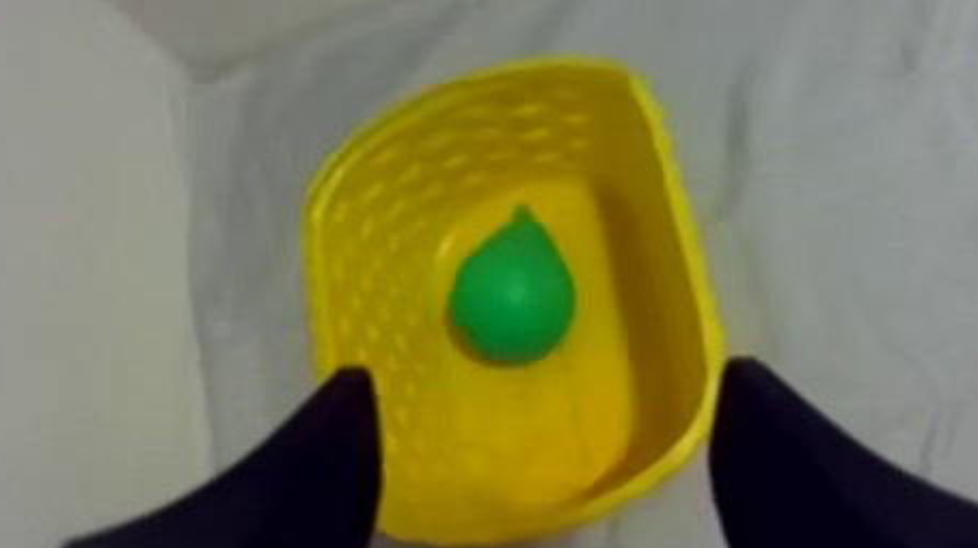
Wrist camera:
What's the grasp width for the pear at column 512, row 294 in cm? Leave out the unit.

6.7

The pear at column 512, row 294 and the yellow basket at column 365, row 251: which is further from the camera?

yellow basket

